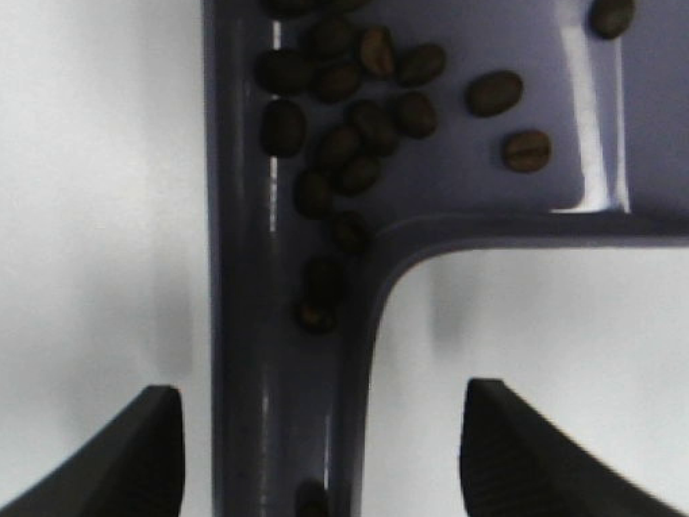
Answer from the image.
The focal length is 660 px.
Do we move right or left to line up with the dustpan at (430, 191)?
The dustpan at (430, 191)? right.

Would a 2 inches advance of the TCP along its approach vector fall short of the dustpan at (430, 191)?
nope

